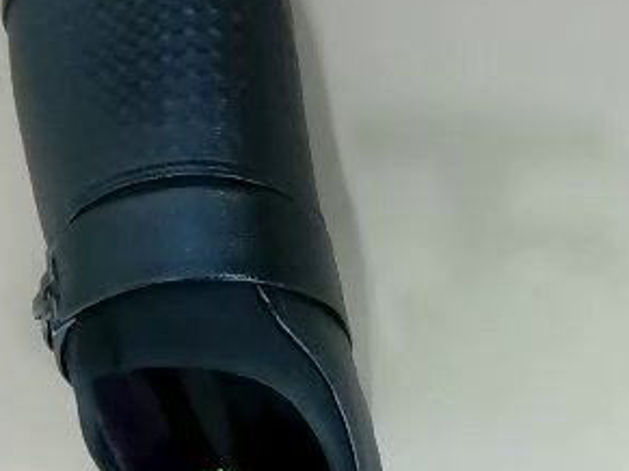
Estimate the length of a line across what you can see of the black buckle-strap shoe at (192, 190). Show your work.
Real span ≈ 7.2 cm
Edges: (41, 221), (313, 167)
Span in pixels = √((313 − 41)² + (221 − 167)²) = 277 px
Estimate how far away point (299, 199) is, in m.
0.190
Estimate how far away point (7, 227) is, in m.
0.253
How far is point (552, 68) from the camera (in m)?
0.243
